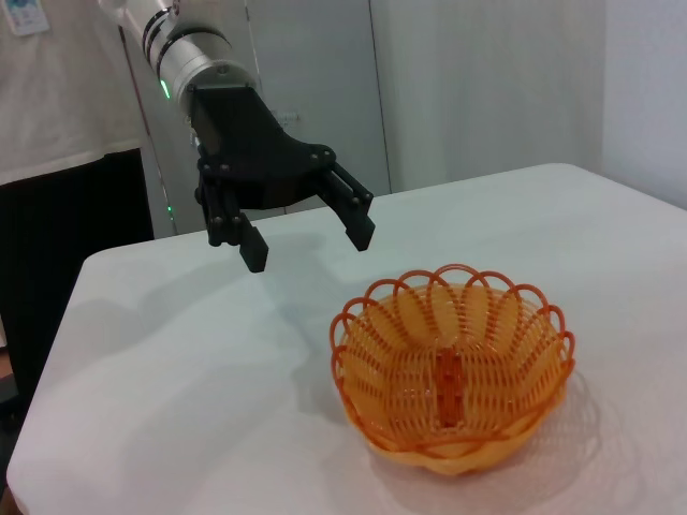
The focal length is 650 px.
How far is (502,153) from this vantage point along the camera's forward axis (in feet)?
3.686

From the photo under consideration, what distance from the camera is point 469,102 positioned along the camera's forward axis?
122.5 cm

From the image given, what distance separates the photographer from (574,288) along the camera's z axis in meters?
0.540

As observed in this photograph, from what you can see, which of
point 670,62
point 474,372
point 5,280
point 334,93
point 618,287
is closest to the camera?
point 474,372

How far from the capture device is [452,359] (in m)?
0.439

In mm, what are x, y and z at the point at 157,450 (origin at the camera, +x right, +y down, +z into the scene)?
(-119, 118, 404)

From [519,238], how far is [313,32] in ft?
4.377

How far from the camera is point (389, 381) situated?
42.8 cm

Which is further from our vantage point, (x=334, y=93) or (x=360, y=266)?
(x=334, y=93)

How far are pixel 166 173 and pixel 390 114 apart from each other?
0.630 m

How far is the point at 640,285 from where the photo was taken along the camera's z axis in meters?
0.533

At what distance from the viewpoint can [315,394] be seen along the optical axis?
1.445 ft

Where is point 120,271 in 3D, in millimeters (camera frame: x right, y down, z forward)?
(-235, 13, 667)

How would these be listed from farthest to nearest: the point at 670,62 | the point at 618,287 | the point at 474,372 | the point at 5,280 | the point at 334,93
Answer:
1. the point at 334,93
2. the point at 5,280
3. the point at 670,62
4. the point at 618,287
5. the point at 474,372

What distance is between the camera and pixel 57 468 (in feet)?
1.307

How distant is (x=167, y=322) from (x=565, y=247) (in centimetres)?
36.8

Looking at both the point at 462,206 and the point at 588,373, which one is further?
the point at 462,206

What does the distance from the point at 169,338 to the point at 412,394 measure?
0.222 metres

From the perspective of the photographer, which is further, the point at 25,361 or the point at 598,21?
the point at 25,361

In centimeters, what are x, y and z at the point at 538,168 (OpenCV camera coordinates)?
(24.1, -11.6, 83.9)

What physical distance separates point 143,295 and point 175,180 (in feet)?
4.019

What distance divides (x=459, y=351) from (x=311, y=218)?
35.3cm

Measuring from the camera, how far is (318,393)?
442 mm
